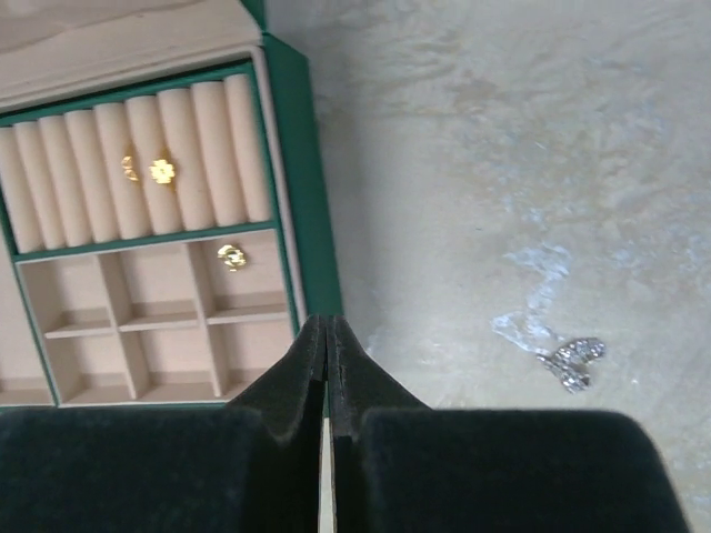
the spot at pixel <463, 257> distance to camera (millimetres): 255
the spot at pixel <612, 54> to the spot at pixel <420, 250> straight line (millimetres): 124
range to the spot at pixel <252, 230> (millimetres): 210
